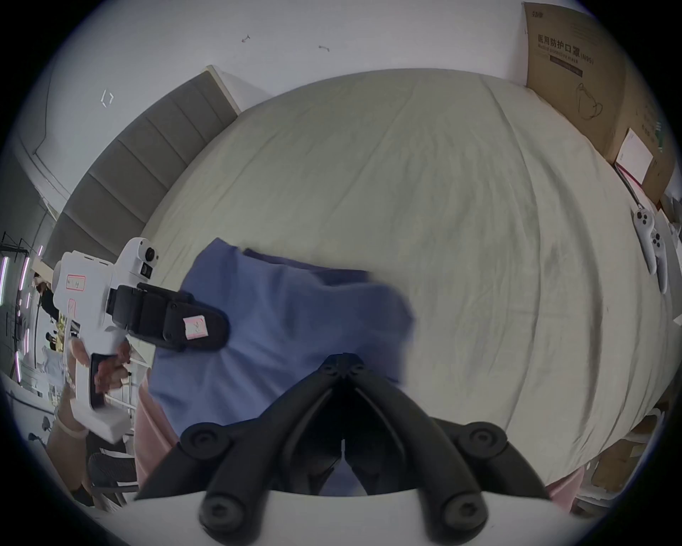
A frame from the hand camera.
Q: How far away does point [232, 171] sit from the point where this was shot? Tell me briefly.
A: About 0.367 m from the camera.
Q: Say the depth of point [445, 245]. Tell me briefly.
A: 0.168 m or so.
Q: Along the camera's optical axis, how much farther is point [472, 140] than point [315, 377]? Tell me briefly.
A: Around 0.142 m deeper.
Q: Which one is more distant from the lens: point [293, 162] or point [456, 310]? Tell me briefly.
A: My answer is point [293, 162].
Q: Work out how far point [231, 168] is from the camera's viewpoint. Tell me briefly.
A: 0.377 m or so.
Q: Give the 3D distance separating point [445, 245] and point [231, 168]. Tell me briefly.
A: About 0.457 m.
